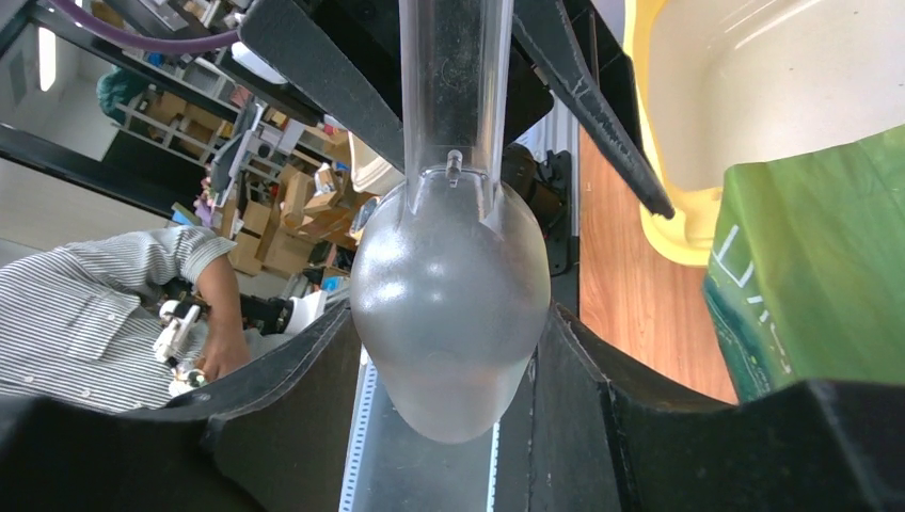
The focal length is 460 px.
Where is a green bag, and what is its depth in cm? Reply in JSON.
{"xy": [806, 271], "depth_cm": 21.2}
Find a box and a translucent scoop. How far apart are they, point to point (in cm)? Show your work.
Box: pixel (247, 242), depth ≈ 386.6 cm
Translucent scoop: pixel (450, 274), depth ≈ 10.8 cm
Offset across the image ≈ 170.3 cm
Depth offset = 386.6 - 10.8 = 375.8 cm
Distance = sqrt(offset across the image^2 + depth offset^2) = sqrt(170.3^2 + 375.8^2) = 412.6 cm
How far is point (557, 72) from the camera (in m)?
0.117
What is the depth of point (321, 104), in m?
0.147
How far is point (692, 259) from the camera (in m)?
0.379
